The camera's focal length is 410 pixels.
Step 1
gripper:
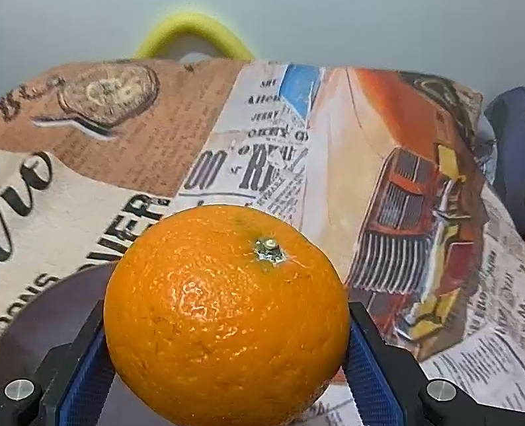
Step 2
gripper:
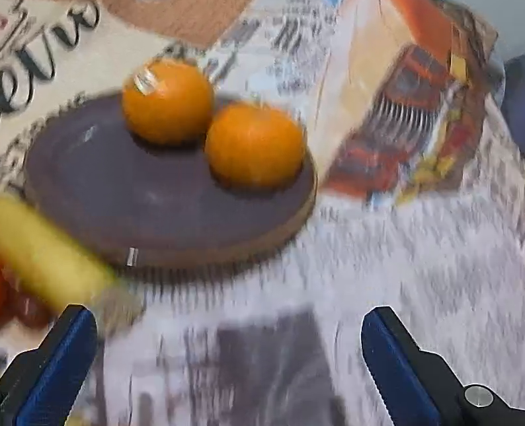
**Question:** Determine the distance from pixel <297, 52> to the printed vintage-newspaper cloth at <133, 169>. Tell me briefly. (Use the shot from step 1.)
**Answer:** It's about 94.1 cm.

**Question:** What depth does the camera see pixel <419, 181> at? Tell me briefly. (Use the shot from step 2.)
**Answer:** The camera is 29.2 cm from pixel <419, 181>.

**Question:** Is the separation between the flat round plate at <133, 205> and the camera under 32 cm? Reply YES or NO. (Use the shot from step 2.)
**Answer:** YES

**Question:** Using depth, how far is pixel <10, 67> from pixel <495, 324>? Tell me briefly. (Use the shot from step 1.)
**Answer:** approx 159.2 cm

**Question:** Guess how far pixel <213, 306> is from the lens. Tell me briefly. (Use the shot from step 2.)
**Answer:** It's roughly 21.2 cm from the lens.

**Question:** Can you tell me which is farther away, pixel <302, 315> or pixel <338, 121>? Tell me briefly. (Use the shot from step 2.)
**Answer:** Pixel <338, 121> is the farther one.

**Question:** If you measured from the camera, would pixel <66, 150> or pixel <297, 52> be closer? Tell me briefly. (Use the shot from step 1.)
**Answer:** Pixel <66, 150>, it seems.

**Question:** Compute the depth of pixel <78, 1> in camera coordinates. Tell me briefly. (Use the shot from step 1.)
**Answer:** Around 109.6 cm.

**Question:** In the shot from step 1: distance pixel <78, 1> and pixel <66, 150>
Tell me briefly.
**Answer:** Somewhere around 100.0 cm.

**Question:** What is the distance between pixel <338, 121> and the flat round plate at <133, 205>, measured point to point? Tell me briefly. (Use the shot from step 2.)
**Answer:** Roughly 17.9 cm.

